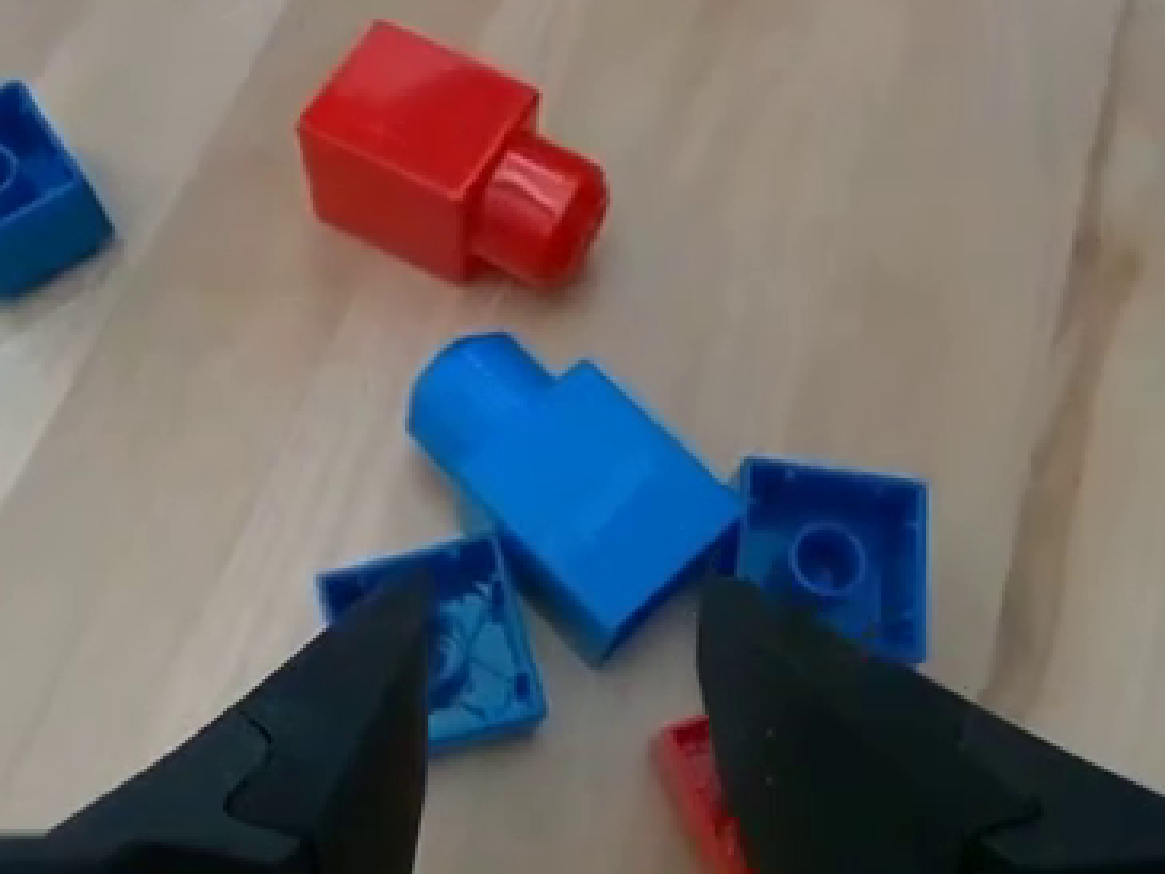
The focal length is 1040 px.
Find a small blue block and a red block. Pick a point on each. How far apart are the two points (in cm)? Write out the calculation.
Small blue block: at (11, 212), depth: about 20.9 cm
Red block: at (442, 180), depth: about 19.3 cm
Difference in the image plane: about 8.8 cm
Depth difference = 20.9 - 19.3 = 1.6 cm
Total distance = sqrt(difference in the image plane^2 + depth difference^2) = sqrt(8.8^2 + 1.6^2) = 8.9 cm
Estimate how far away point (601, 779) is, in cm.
18.3
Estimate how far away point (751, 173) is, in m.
0.23
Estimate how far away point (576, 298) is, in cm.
21.8
